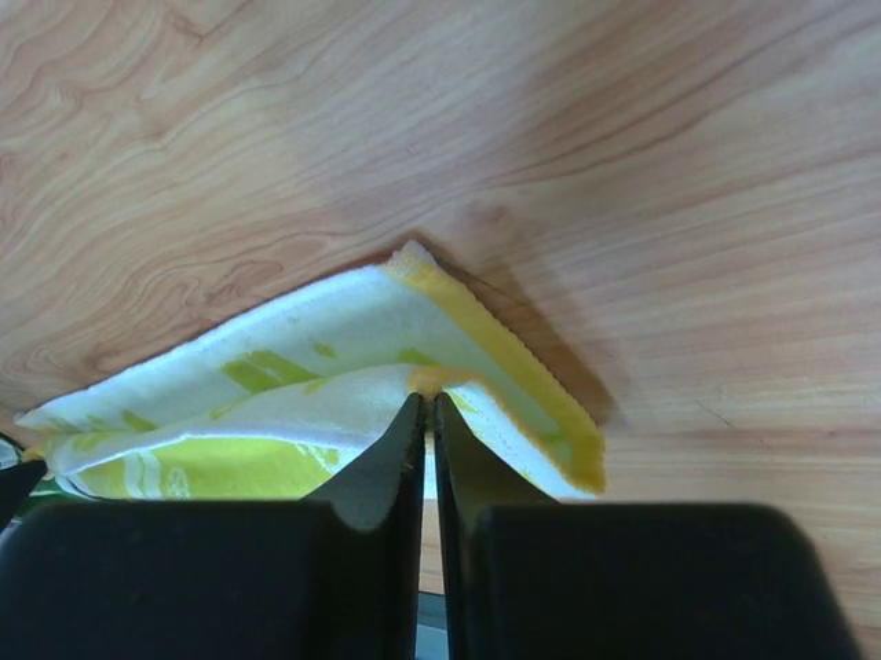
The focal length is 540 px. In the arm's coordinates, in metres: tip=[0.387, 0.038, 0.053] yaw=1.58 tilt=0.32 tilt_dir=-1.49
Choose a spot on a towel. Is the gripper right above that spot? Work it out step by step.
Towel: pixel (225, 404)
Where the gripper would land: (463, 317)
Gap right in the picture ≈ -0.120 m
Gap up in the picture ≈ -0.105 m
Picture right, in the arm's axes = (cos(yaw), sin(yaw)) = (cos(1.58), sin(1.58)) = (-0.009, 1.000)
Picture up, in the arm's axes = (-sin(yaw), cos(yaw)) = (-1.000, -0.009)
Move = gap right * picture right + gap up * picture up = -0.120 * (-0.009, 1.000) + (-0.105) * (-1.000, -0.009) = (0.106, -0.119) m
Goal = tip + move = (0.387, 0.038) + (0.106, -0.119) = (0.493, -0.081) m
Distance to move = sqrt(0.106^2 + (-0.119)^2) = 0.159 m
Lined up (within 0.02 m)? 0.159 >= 0.02, so no
